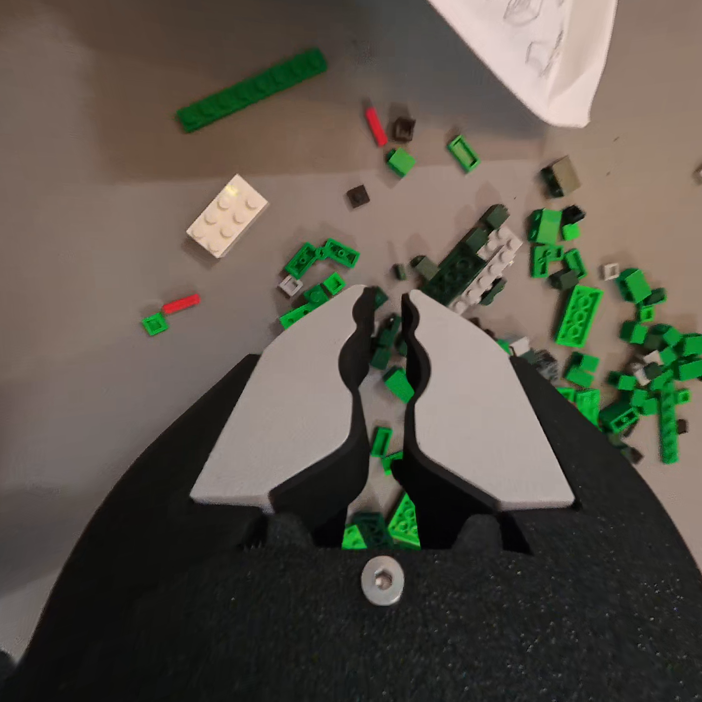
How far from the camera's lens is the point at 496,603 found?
48mm

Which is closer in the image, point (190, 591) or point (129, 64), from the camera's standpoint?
point (190, 591)

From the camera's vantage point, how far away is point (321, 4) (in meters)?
0.145

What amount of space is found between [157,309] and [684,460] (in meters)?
0.309

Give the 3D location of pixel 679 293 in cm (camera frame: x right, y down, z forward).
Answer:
(18.3, -3.3, 18.9)

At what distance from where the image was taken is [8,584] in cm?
21.0

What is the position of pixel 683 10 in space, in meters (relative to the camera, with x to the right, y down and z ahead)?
(0.157, -0.161, 0.150)

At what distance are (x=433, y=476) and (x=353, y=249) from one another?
0.418 feet

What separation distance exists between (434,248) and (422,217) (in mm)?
16

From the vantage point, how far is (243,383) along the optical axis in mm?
89

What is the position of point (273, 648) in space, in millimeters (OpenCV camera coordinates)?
(-8, 34, 48)

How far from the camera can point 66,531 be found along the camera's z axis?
205 mm

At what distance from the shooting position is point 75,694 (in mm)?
46

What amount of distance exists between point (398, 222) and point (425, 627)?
15.6 cm

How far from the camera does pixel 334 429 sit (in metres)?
0.077

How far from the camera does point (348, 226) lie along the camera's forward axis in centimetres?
17.1

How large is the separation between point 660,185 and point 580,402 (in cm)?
12.0

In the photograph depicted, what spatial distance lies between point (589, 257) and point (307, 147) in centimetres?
15.1

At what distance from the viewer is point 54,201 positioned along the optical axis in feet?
0.532
